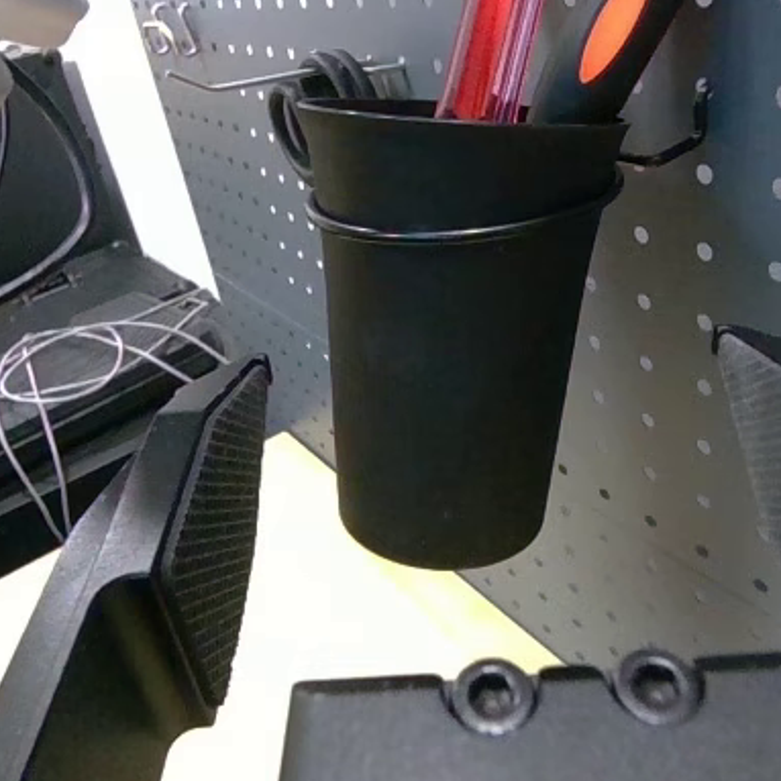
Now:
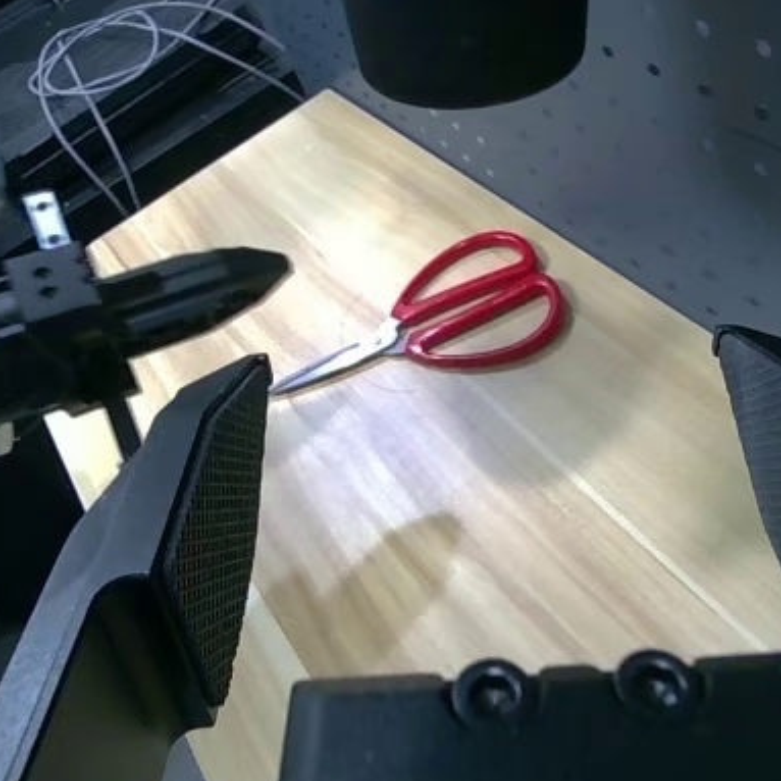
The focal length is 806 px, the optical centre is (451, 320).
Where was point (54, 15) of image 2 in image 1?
[19, 311]
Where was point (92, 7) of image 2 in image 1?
[60, 312]
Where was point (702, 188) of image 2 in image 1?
[647, 601]
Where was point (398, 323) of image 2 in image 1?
hidden
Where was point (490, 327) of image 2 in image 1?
hidden
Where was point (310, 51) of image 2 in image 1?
[273, 396]
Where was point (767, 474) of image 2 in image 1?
on the gripper
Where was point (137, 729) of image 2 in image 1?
on the gripper
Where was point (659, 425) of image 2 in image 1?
out of view
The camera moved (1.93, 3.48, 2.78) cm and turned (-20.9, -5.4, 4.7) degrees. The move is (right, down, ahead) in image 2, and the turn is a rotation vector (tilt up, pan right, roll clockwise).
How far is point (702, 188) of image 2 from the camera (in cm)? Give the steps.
Match in image 1: (647, 601)
Lens distortion: small
With the camera's turn undone = (647, 601) rotated by (20.9, 5.4, -4.7) degrees = (728, 280)
Disparity in y = 280 - 188 = 92 px
Pixels from centre = 280 - 320 = -40 px
Depth = (focal length * move down - pixels from centre * move ahead) / disparity = (806 * 3.48 - (-40) * 2.78) / 92 = (2804.88 - (-111.2)) / 92 = 2916.08 / 92 = 31.7 cm
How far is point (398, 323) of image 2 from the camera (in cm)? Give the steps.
Match in image 1: hidden, so can't triangulate
Depth by eye ≈ 42.7 cm
